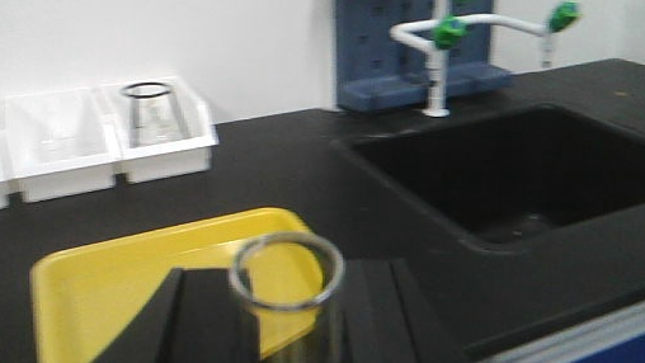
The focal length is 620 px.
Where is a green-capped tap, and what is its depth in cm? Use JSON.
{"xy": [452, 28], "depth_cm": 98.3}
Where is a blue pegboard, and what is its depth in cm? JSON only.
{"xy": [381, 72], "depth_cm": 134.2}
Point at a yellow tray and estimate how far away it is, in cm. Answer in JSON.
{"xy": [90, 288], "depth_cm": 74.9}
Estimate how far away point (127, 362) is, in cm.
9.1
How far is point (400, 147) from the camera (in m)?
1.187
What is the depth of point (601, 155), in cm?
121.3
